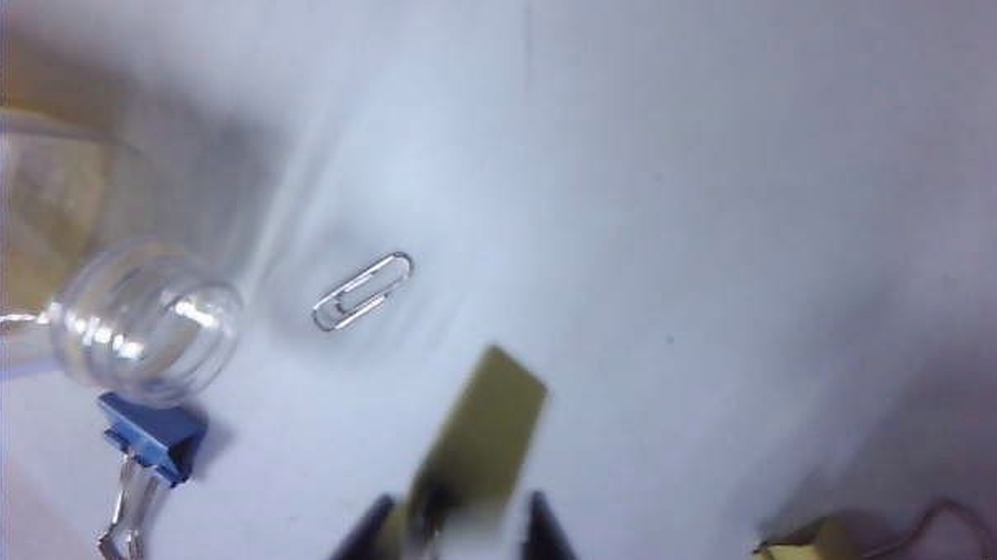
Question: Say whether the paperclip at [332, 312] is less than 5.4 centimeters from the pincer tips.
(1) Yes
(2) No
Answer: 2

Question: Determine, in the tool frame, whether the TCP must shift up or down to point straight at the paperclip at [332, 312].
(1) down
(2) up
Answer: 1

